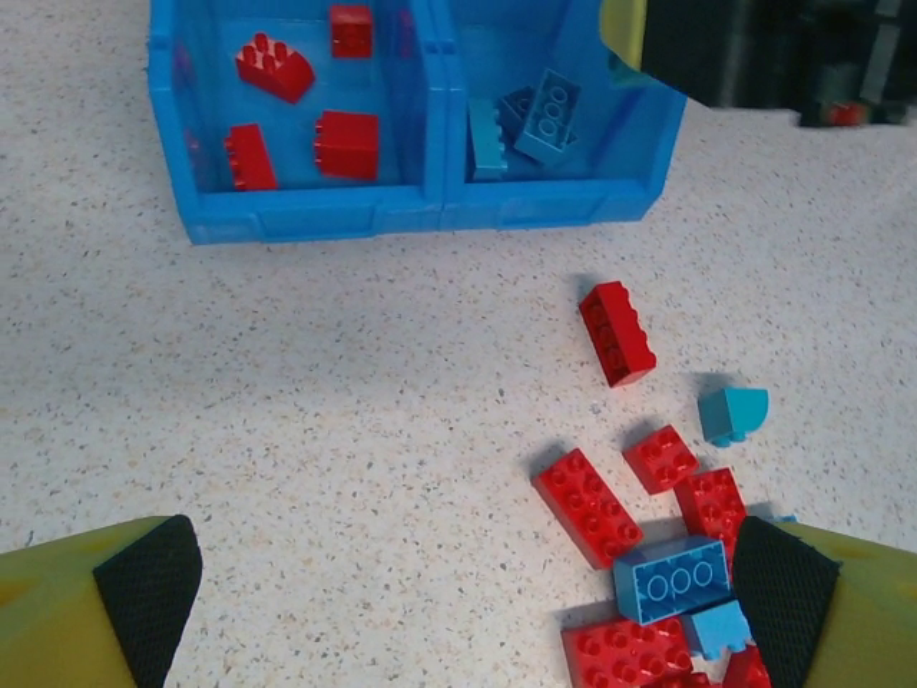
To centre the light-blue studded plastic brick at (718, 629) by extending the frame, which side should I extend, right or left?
right

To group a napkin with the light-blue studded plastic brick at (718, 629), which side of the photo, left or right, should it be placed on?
right

